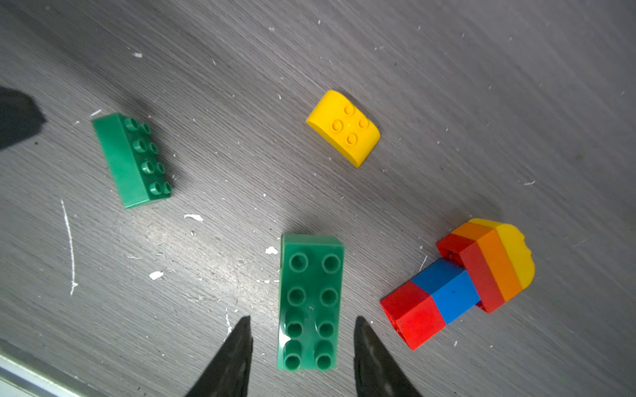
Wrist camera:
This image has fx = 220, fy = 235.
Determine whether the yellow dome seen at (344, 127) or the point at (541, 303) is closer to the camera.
the yellow dome seen at (344, 127)
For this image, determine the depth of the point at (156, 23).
0.185 meters
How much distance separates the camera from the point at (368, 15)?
0.199 meters
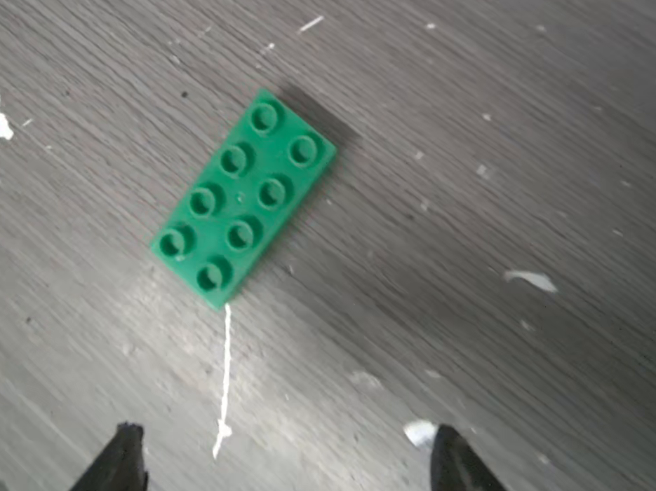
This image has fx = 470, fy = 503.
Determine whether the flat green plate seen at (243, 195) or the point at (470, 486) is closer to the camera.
the point at (470, 486)
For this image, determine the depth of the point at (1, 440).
0.180 meters
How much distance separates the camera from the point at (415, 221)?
0.163 meters
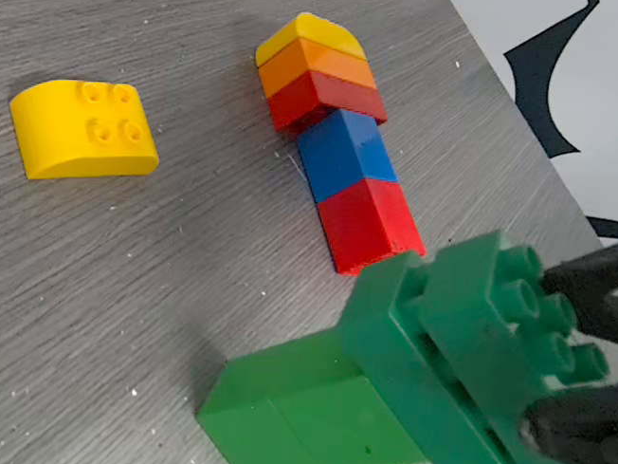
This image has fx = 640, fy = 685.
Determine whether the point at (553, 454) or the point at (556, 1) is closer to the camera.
the point at (553, 454)
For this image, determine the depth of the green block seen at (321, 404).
0.217 meters
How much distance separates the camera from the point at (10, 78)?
0.230 meters
